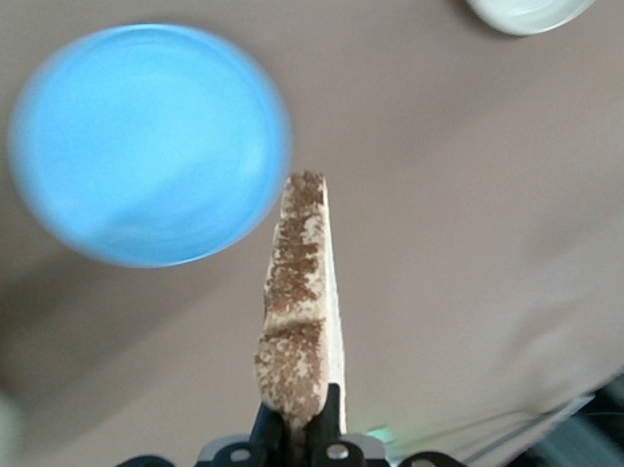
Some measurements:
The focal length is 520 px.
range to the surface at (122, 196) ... 435 mm.
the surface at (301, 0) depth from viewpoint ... 428 mm.
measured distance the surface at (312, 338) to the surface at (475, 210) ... 492 mm.
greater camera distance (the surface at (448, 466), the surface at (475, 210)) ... The surface at (475, 210).
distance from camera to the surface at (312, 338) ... 139 mm.
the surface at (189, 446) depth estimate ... 581 mm.
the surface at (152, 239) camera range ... 457 mm.
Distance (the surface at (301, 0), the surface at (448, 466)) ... 404 mm.
